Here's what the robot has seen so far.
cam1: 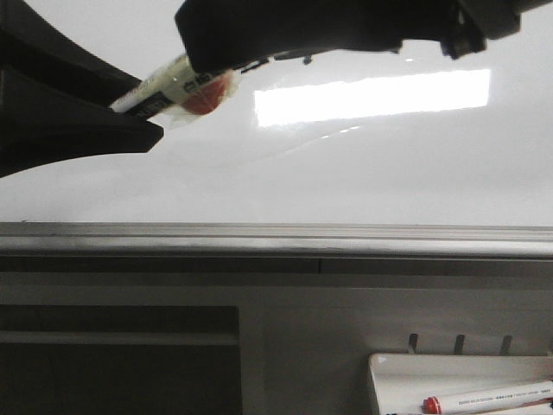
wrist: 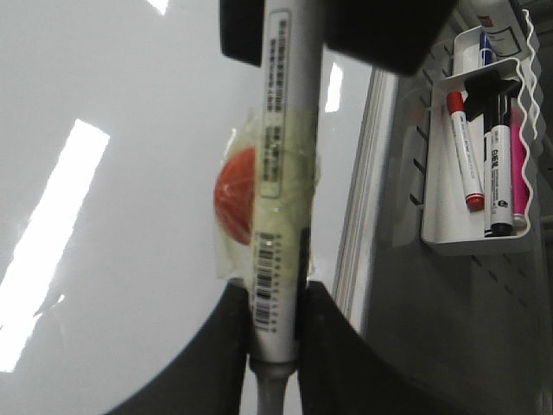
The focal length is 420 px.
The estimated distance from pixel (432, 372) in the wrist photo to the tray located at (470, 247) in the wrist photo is eleven centimetres.
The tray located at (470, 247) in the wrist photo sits thirty-five centimetres from the camera.
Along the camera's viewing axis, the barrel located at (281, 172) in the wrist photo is ten centimetres out.
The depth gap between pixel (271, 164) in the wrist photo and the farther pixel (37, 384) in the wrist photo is eight centimetres.
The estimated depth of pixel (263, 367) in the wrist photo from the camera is ten centimetres.
